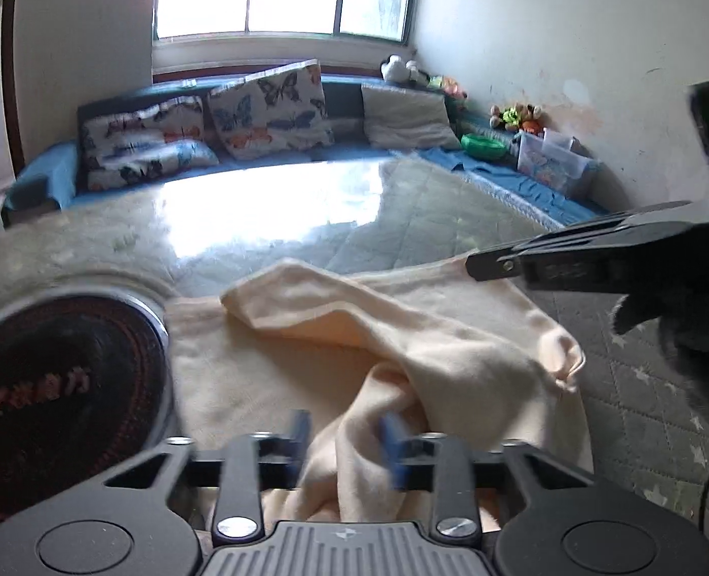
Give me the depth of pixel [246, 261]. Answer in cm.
33.3 cm.
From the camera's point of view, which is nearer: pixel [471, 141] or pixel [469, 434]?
Pixel [469, 434].
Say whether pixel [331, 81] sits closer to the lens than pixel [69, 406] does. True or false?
False.
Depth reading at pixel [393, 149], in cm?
203.7 cm.
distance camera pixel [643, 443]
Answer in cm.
20.1 cm.
